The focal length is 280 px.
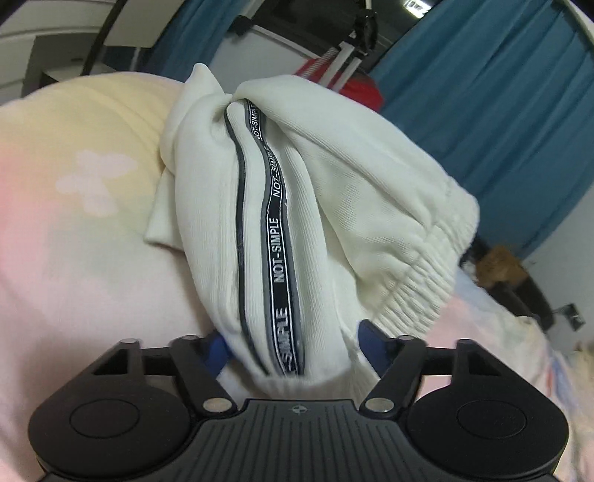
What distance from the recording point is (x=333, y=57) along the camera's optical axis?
819mm

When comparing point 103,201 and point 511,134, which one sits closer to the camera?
point 103,201

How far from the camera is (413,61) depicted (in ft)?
3.521

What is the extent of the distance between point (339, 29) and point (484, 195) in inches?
51.45

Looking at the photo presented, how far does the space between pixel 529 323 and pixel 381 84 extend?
4.165 feet

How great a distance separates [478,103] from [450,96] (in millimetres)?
186

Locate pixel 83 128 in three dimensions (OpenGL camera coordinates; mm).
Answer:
(-224, 136, -197)

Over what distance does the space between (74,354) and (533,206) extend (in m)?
2.150

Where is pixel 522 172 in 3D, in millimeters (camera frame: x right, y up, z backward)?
(1402, 542, -1253)

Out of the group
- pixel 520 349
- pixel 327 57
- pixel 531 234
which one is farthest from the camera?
pixel 531 234

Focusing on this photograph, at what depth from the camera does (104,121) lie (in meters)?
0.222

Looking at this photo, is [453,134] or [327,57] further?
[453,134]

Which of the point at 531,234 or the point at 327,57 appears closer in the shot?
the point at 327,57

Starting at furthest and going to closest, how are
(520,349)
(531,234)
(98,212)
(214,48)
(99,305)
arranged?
1. (531,234)
2. (214,48)
3. (520,349)
4. (98,212)
5. (99,305)

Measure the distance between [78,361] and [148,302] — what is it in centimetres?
5.3

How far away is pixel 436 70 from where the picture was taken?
1.066 metres

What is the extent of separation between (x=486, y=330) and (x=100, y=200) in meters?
0.661

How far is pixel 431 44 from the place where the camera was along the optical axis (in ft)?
3.249

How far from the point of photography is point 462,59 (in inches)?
39.10

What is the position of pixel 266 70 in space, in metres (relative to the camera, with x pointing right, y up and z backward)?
(-0.182, 1.042, -1.261)

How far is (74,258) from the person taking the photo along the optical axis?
11.9 cm

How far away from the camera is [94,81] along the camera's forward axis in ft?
0.846

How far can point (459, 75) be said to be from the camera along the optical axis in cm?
105.6
